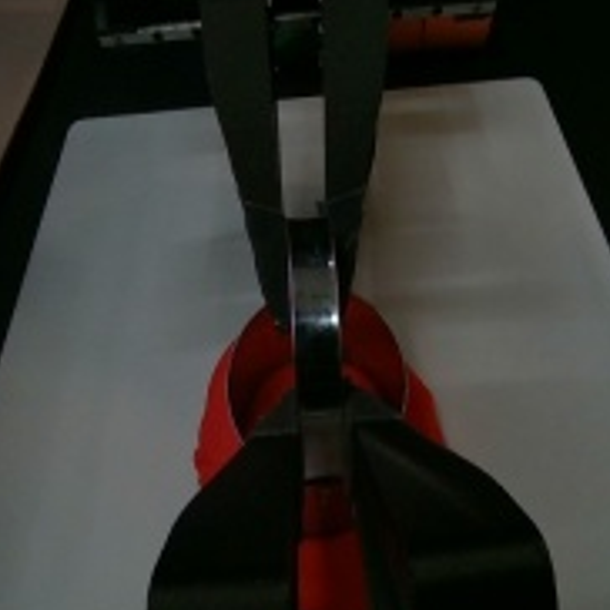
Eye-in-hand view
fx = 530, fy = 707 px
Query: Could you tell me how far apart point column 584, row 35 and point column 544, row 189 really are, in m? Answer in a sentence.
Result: A straight line from point column 584, row 35 to point column 544, row 189 would be 0.105 metres long.
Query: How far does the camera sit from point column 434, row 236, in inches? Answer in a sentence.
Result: The camera is separated from point column 434, row 236 by 9.3 inches.
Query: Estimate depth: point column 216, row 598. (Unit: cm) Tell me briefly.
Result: The depth of point column 216, row 598 is 7.0 centimetres.
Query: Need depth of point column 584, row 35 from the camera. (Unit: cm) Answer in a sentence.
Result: The estimated depth of point column 584, row 35 from the camera is 30.1 centimetres.
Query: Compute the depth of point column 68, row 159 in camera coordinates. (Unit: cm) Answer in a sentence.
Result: Relative to the camera, point column 68, row 159 sits at a depth of 27.5 centimetres.
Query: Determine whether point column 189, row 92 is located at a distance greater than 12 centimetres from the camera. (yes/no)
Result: Yes.
